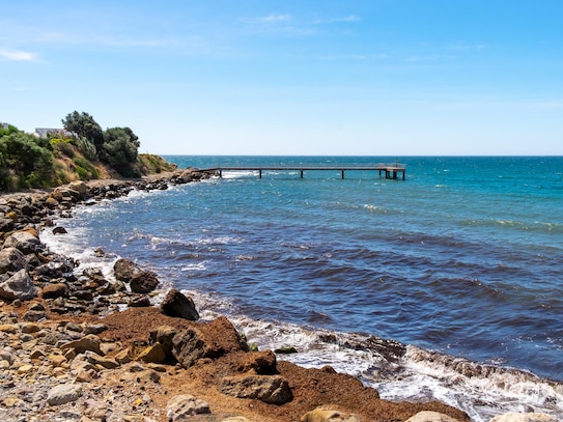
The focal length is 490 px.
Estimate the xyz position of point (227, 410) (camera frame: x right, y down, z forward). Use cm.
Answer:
(-93, 345, 859)

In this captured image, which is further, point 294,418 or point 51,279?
point 51,279

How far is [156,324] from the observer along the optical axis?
13.3 meters

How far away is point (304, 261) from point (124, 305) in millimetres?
9120

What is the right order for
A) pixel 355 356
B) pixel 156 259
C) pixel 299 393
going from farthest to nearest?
pixel 156 259 → pixel 355 356 → pixel 299 393

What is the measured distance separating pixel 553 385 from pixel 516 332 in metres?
3.29

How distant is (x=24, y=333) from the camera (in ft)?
38.0

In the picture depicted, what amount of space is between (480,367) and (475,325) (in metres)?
3.24

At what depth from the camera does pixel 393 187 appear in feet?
221

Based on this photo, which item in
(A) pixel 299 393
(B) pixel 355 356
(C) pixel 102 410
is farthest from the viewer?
(B) pixel 355 356

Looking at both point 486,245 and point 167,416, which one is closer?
point 167,416

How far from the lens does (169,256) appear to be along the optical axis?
24.2 m

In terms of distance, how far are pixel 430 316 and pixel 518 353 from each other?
3172 millimetres

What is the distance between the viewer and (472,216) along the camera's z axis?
37.0 m

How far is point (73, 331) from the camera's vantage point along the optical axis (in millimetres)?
12241

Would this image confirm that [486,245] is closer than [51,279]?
No

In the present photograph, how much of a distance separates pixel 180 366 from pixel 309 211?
31015 mm

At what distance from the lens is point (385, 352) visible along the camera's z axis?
13116 millimetres

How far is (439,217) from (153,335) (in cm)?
2917

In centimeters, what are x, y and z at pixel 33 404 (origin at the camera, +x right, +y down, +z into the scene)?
(-385, 301, 780)

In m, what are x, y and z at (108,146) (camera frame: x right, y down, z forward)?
(-21.69, -8.06, 62.71)

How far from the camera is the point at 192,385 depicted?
9738mm

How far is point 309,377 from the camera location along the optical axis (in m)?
10.2
